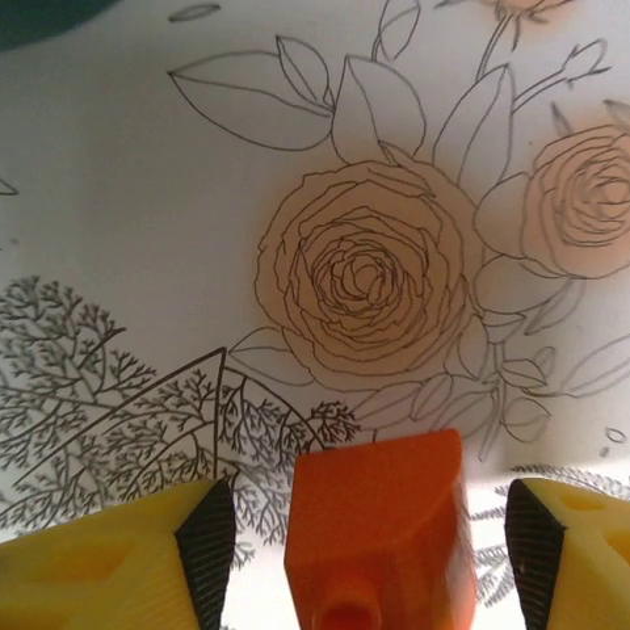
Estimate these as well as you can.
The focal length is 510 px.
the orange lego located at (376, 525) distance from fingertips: 1.9cm
